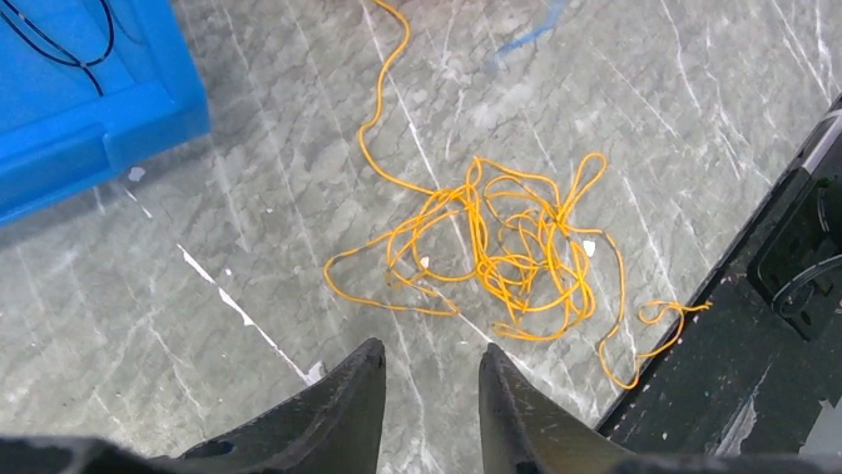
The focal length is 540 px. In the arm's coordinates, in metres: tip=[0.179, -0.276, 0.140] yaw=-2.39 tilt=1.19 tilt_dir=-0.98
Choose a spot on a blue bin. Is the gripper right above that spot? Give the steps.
Blue bin: at (29, 139)
Spot straight below the gripper: (349, 388)
Offset right in the picture ≈ -0.127 m
Offset up in the picture ≈ 0.076 m
Picture right, in the arm's axes = (cos(yaw), sin(yaw)) = (cos(-2.39), sin(-2.39)) = (-0.731, -0.683)
Picture up, in the arm's axes = (-sin(yaw), cos(yaw)) = (0.683, -0.731)
Move = offset right × picture right + offset up × picture up = -0.127 × (-0.731, -0.683) + 0.076 × (0.683, -0.731) = (0.145, 0.031) m
Goal = tip + move = (0.179, -0.276) + (0.145, 0.031) = (0.324, -0.245) m
Distance to move = √(0.145² + 0.031²) = 0.148 m
Lined up (within 0.02 m)? 0.148 ≥ 0.02, so no
